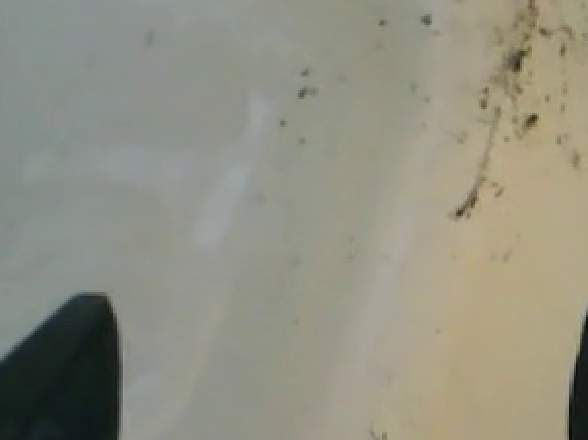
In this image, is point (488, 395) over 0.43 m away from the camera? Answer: nope
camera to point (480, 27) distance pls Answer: The depth is 0.157 m.
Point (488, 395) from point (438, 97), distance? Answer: About 0.056 m, straight-line.
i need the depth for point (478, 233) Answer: About 0.169 m.
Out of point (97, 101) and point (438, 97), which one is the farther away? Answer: Point (438, 97) is the more distant one.
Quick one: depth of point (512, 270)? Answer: It's about 0.164 m away.
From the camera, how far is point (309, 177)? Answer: The depth is 0.159 m.
